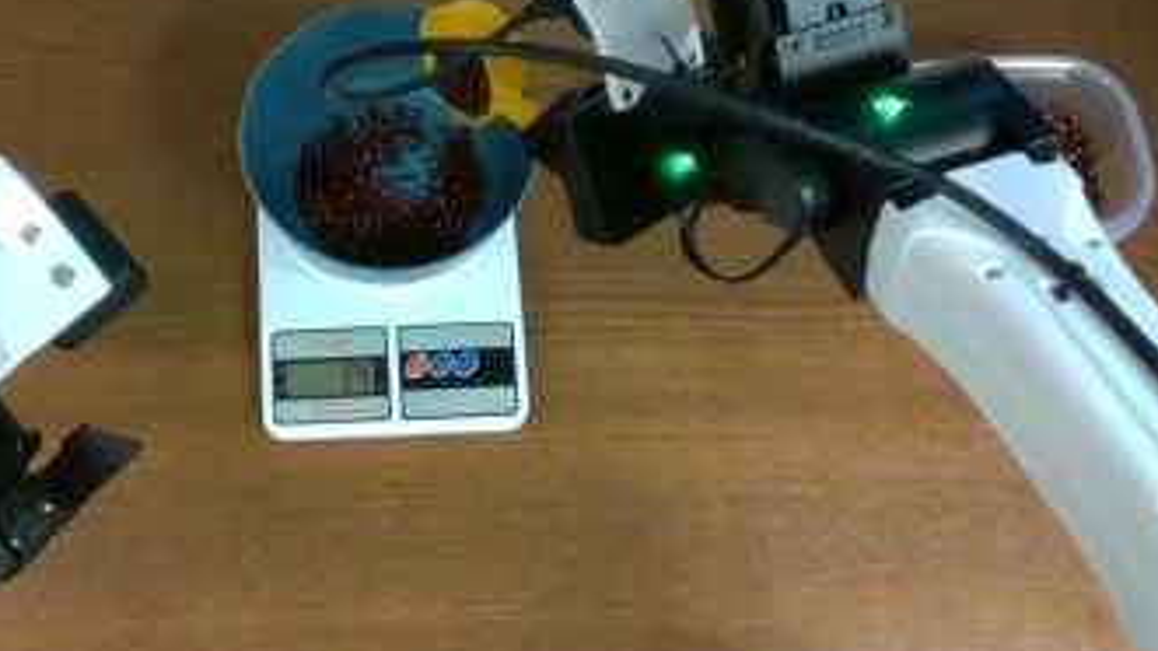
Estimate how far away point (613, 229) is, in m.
0.703
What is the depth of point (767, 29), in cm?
61.5
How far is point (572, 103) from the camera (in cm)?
72.4
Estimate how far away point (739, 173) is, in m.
0.650
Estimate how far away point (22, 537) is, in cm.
57.4
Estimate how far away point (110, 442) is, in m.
0.595
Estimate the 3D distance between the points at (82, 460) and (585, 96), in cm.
28.9
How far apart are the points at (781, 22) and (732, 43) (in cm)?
2.8
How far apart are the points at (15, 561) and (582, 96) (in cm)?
32.2
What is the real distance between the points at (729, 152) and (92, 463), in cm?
28.4
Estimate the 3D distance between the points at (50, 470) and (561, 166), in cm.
31.8
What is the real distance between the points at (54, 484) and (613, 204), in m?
0.277
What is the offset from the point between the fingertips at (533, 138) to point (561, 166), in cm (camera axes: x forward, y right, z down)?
-2.2, 1.1, 1.5
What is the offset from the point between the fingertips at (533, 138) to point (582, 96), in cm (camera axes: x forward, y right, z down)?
-8.4, 1.2, -1.2
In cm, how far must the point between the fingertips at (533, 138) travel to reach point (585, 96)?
8.7
